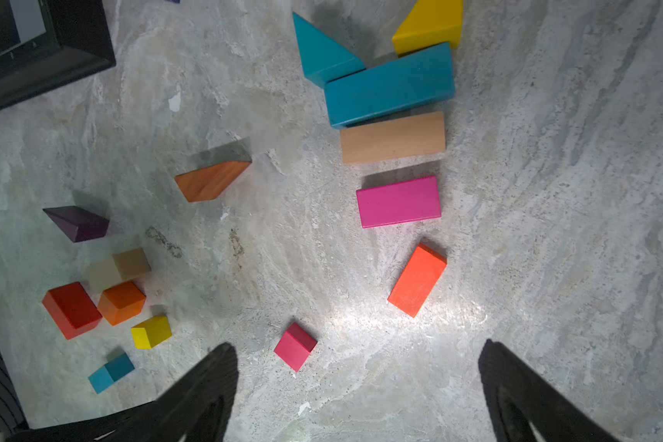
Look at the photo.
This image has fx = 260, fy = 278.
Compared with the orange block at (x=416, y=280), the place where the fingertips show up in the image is lower.
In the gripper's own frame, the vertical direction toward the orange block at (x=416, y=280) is down.
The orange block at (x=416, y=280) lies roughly 11.6 cm from the fingertips.
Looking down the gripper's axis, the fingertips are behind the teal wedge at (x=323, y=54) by 14.7 cm.
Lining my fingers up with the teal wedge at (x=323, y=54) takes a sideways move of 2.4 cm left.
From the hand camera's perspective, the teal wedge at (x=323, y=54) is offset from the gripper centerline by 10.8 cm up.
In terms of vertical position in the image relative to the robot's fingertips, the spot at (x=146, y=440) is further down.
